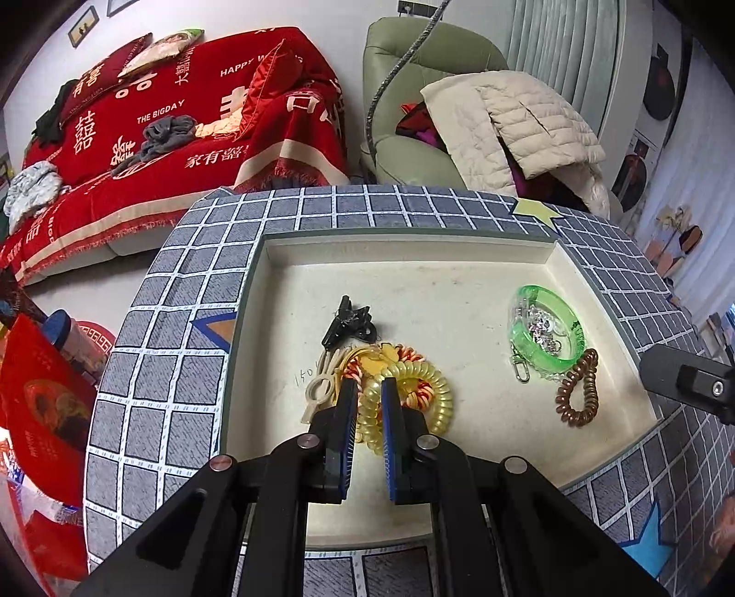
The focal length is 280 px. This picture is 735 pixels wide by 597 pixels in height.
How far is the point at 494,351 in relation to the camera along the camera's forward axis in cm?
19.2

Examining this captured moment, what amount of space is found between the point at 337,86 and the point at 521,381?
1505mm

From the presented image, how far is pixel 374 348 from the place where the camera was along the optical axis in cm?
16.5

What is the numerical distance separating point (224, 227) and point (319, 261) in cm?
13.7

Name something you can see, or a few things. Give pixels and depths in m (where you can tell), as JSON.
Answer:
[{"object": "red-covered sofa", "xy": [183, 115], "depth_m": 0.838}, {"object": "green armchair", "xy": [413, 91], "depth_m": 0.841}, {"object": "yellow spiral hair tie", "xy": [422, 391]}, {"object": "cream tray", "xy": [413, 266], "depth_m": 0.245}, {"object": "orange-red coil", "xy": [408, 357], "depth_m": 0.172}]

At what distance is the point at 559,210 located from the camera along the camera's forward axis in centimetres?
37.6

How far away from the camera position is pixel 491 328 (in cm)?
20.6

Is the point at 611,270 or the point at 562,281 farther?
the point at 611,270

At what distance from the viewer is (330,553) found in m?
0.107

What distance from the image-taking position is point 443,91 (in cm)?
59.1

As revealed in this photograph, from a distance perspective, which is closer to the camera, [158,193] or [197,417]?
[197,417]

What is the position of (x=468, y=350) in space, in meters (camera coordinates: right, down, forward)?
(0.069, 0.026, 0.191)

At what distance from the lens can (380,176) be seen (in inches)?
24.95

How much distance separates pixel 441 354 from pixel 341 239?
4.75 inches

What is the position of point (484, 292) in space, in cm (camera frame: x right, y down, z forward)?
(9.8, -1.9, 23.0)

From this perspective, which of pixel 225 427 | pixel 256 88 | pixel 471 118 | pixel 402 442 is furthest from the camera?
pixel 256 88

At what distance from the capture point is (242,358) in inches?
6.07

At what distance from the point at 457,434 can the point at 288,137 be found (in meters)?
0.795
